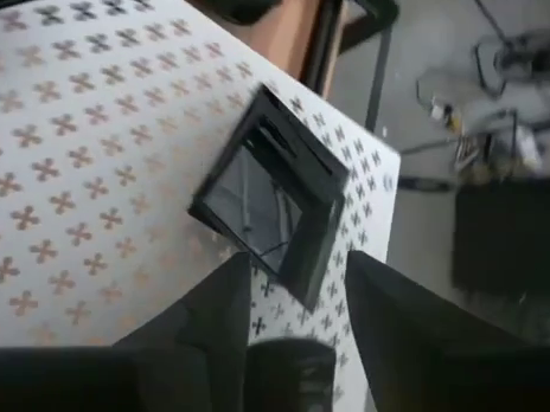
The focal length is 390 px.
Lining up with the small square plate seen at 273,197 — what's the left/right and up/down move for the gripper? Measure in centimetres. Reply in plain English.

You'd go 0.7cm left and 0.3cm up.

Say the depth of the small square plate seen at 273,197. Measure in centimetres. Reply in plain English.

About 15.5cm from the camera.

